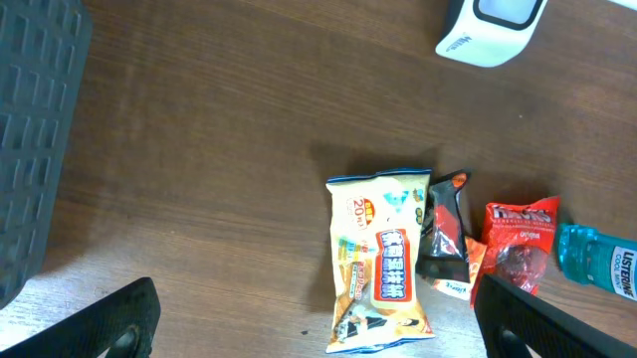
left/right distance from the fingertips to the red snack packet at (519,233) right: 249 millimeters
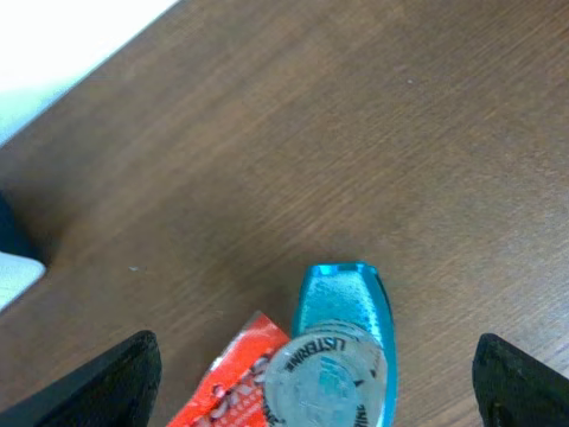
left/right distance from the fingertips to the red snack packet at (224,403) left: 58 millimeters
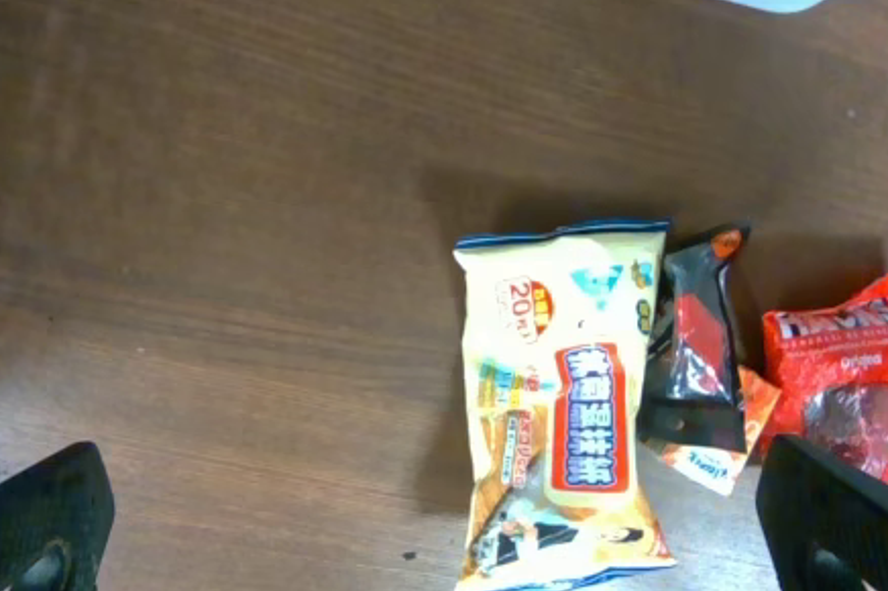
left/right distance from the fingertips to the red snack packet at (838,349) right: 243 millimeters
